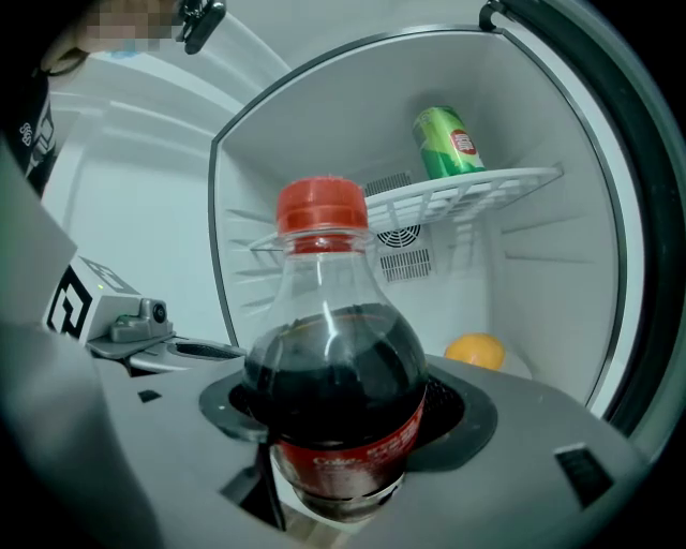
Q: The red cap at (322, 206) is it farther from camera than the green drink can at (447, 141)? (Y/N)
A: N
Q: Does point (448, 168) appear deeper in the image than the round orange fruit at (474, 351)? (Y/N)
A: N
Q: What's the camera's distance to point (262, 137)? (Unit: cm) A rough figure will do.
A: about 17 cm
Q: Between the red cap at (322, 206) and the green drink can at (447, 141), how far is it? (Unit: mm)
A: about 165 mm
